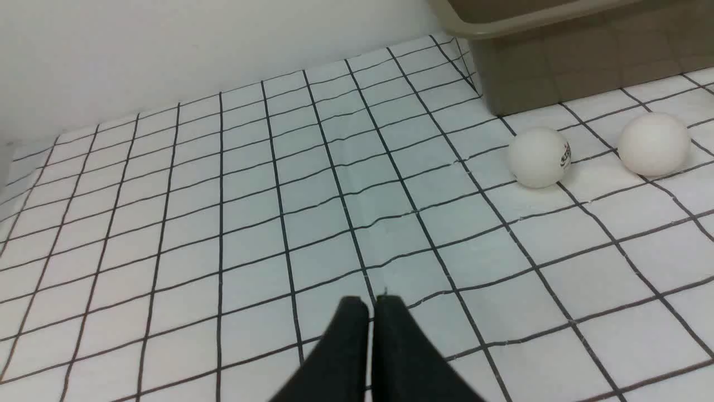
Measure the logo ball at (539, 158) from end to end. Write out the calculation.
True size ≈ 3.9 cm
Edge pixels: (534, 128), (545, 187)
Size in pixels = √((545 − 534)² + (187 − 128)²) = 60 px
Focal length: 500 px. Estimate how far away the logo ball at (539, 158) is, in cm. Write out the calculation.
Distance from the camera = focal length × true size / size in pixels = 500 × 3.9 / 60 = 32.5 cm
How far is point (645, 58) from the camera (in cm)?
38.5
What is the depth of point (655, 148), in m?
0.31
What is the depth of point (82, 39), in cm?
50.4
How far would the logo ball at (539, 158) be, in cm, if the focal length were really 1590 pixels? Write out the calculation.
Distance from the camera = focal length × true size / size in pixels = 1590 × 3.9 / 60 = 103.3 cm
